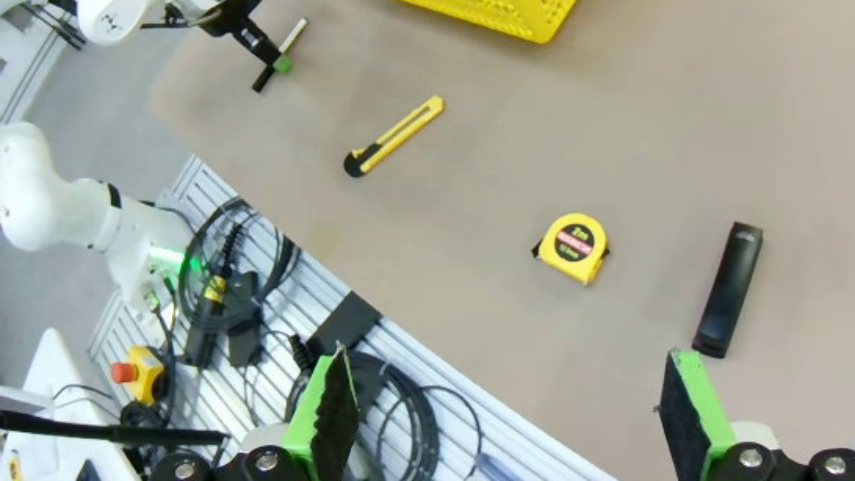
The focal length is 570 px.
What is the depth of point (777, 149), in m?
0.524
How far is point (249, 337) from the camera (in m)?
0.809
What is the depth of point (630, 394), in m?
0.487
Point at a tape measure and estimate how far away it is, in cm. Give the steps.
Location: (575, 245)
Edges: (549, 229), (602, 259)
Size in the image = √((602 − 549)² + (259 − 229)²) = 61 px
Physical size ≈ 6.0 cm
Depth = focal length × physical size ÷ size in the image = 570 × 6.0 ÷ 61 = 56.1 cm
